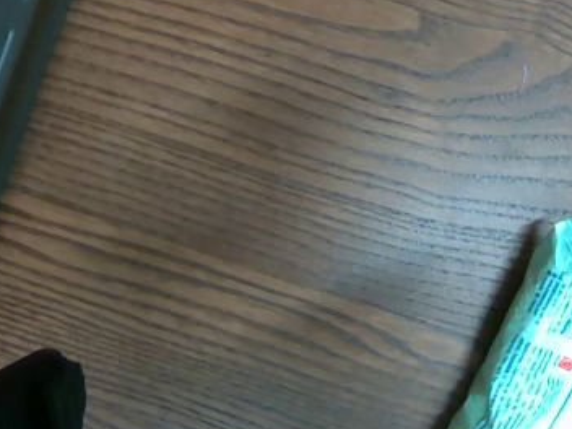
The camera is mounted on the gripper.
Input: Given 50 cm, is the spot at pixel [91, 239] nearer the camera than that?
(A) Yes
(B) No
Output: (A)
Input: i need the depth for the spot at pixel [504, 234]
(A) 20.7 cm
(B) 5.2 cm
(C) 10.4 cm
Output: (A)
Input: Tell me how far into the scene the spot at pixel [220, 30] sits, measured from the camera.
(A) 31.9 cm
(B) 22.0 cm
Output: (B)
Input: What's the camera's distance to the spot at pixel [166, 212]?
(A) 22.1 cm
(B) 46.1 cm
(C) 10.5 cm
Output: (A)
